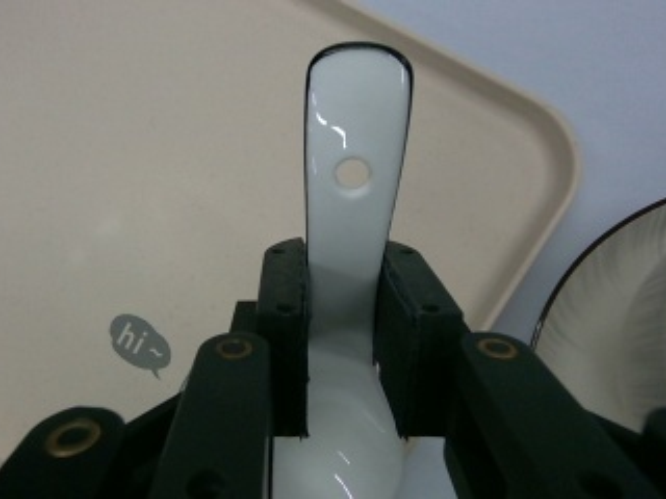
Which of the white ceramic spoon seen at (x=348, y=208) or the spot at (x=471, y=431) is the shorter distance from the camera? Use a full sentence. Of the spot at (x=471, y=431) and the white ceramic spoon seen at (x=348, y=208), the one nearer the lens is the spot at (x=471, y=431).
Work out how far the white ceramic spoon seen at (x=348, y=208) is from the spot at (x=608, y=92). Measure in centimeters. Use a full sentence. The straight-line distance between the white ceramic spoon seen at (x=348, y=208) and the spot at (x=608, y=92) is 17.5 cm.
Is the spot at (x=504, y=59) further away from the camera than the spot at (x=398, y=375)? yep
